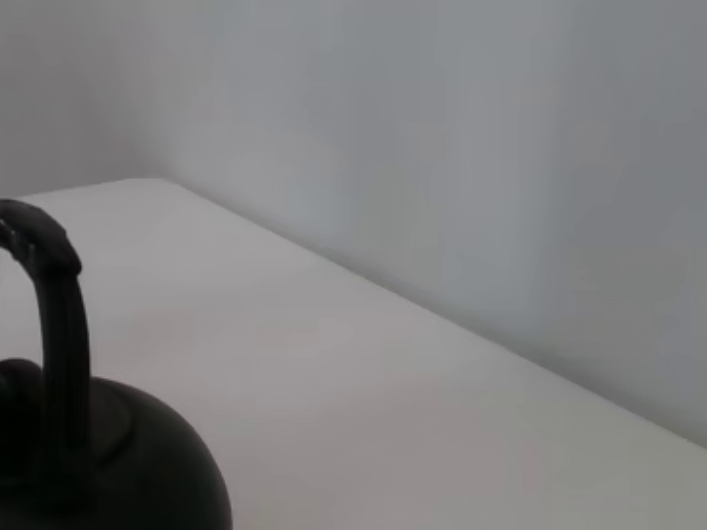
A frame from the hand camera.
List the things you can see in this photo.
A black kettle-like object, a white surface, grey walls
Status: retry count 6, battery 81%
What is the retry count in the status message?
6 retries
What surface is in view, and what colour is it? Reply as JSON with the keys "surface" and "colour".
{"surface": "flat, smooth surface", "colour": "white"}
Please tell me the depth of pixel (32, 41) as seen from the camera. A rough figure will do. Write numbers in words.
One thousand twenty-seven millimetres.
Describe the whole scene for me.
A rounded black object with an arched handle, which looks like a kettle, is partly in view at the lower left. Behind it is a smooth, mostly empty white surface that runs up to plain grey walls.
